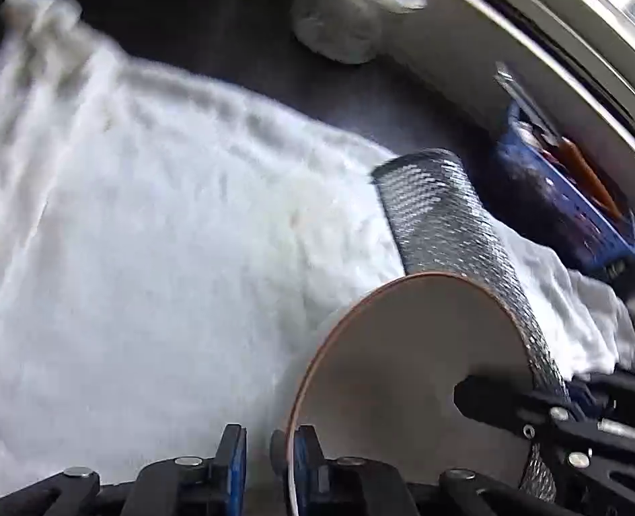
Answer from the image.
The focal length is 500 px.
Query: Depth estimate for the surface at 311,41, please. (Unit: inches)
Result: 16.4
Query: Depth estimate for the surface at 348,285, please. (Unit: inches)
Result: 10.7
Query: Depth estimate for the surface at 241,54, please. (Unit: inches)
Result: 14.5
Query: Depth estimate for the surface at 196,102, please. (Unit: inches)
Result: 11.9
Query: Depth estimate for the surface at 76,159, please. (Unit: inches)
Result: 9.2
